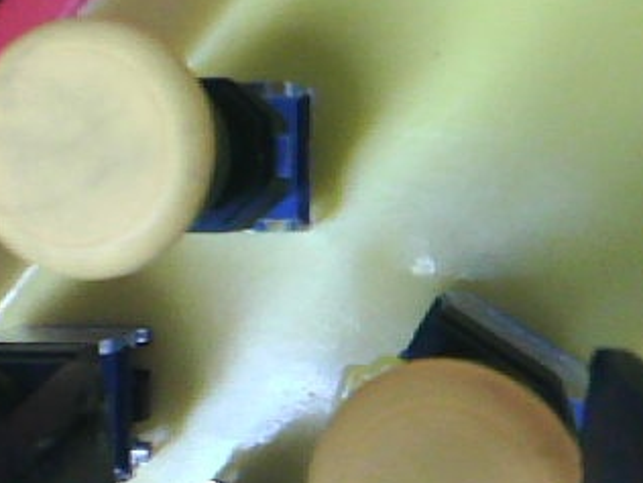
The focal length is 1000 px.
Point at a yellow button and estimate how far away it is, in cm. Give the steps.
Pixel: (92, 135)
Opposite edges: (90, 21), (90, 278)
Span in pixels = 278 - 21 = 257 px
True span: about 3.8 cm
Distance = focal length * true span / span in pixels = 1000 * 3.8 / 257 = 14.8 cm
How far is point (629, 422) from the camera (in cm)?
9.8
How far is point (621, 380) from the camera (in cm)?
10.5
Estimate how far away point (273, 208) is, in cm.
19.9
